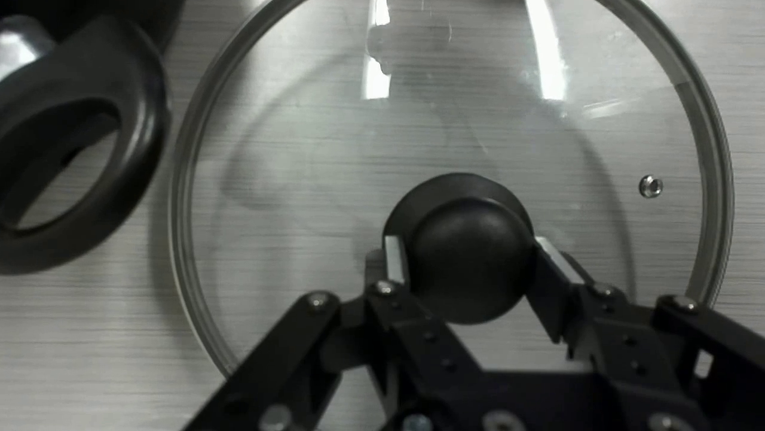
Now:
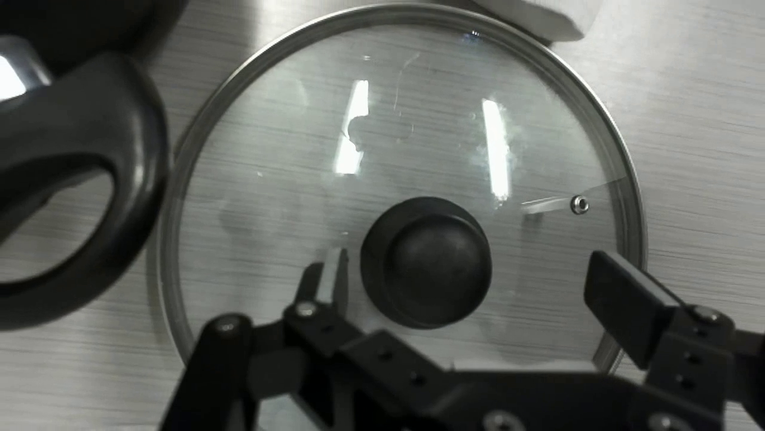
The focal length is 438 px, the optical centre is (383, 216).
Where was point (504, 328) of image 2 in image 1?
hidden
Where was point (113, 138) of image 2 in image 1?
[114, 85]
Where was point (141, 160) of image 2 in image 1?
[141, 102]
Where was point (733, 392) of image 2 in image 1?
on the gripper
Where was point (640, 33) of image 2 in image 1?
out of view
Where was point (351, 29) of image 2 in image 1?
out of view
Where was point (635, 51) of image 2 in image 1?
out of view
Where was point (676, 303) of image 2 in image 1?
on the gripper
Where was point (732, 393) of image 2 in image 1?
on the gripper
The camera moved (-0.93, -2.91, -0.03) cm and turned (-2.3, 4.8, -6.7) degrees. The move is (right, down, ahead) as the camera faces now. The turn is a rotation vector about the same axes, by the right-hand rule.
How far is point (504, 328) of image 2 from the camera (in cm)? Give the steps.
In image 1: hidden, so can't triangulate
Depth ≈ 23.4 cm
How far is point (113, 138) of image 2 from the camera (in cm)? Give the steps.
In image 1: (114, 85)
Lens distortion: small
With the camera's turn undone = (114, 85) rotated by (2.3, -4.8, 6.7) degrees = (76, 22)
Parallax in y = 22 − 138 = -116 px
Pixels from centre = 22 − 216 = -194 px
Depth = (focal length × move down − pixels from centre × move ahead) / parallax = (438 × (-2.91) − (-194) × (-0.03)) / (-116) = (-1274.58 − 5.82) / (-116) = -1280.4 / (-116) = 11.0 cm
